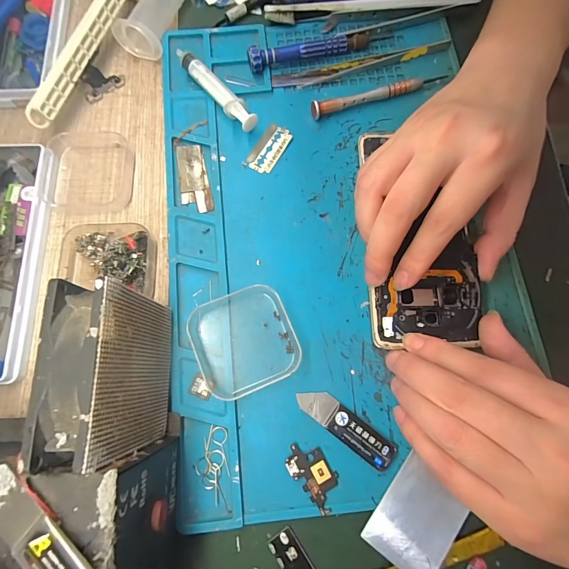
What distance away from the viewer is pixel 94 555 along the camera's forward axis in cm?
11.9

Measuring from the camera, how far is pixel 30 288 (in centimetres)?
23.0

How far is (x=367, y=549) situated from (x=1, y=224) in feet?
1.090

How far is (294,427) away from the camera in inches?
8.25

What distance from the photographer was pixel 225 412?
8.21 inches

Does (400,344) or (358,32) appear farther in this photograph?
(358,32)

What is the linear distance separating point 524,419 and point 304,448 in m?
0.120

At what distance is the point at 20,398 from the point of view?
0.218 metres

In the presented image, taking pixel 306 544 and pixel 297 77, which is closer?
pixel 306 544

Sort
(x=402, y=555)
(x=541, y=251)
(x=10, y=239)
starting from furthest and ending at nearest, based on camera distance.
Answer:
(x=541, y=251), (x=10, y=239), (x=402, y=555)

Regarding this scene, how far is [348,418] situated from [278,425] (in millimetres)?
46

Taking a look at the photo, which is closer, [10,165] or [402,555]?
[402,555]

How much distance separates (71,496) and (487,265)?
9.74 inches

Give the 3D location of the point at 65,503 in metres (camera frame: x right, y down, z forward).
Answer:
(-0.085, 0.085, 0.125)

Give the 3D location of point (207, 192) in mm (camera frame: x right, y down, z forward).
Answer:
(-59, -70, 249)

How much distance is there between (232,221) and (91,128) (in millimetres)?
148

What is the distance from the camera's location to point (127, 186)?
25.5 centimetres

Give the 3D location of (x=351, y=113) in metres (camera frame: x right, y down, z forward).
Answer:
(0.054, -0.138, 0.262)

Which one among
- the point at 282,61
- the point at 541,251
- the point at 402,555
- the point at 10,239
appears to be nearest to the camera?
the point at 402,555

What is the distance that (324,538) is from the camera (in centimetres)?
19.5

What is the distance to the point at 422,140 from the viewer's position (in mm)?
182

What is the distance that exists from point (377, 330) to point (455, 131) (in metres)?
0.124

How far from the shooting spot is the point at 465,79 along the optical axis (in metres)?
0.202
